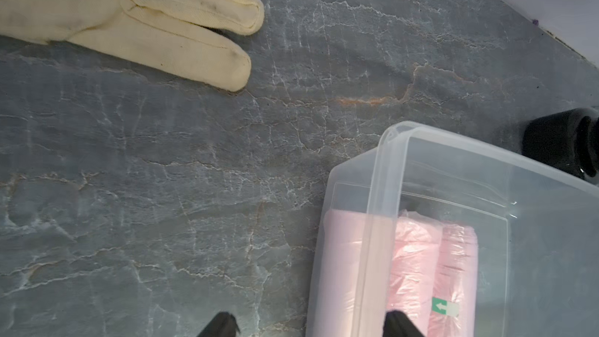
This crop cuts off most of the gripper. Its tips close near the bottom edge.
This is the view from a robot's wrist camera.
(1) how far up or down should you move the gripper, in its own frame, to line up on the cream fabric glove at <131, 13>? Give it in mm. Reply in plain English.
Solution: The gripper's vertical error to the cream fabric glove at <131, 13>, expressed in its own frame, is 108 millimetres up.
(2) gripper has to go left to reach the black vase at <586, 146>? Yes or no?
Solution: no
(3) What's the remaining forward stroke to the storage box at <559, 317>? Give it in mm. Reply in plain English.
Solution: Moving straight along its axis, the tool tip reaches the level of the storage box at <559, 317> after 162 millimetres.
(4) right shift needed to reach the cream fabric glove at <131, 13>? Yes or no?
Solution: no
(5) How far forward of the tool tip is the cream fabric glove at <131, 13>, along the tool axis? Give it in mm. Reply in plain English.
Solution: In the pointing direction, the distance still to close between the jaws and the cream fabric glove at <131, 13> is 121 millimetres.
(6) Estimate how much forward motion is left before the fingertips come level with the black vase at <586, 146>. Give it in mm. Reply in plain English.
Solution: Looking down the gripper's axis, the fingertips are behind the black vase at <586, 146> by 202 millimetres.
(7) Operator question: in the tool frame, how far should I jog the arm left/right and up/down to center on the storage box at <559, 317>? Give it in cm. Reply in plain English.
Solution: The sideways and vertical offset from the gripper's axis to the storage box at <559, 317> is 34.8 centimetres to the right and 21.5 centimetres down.
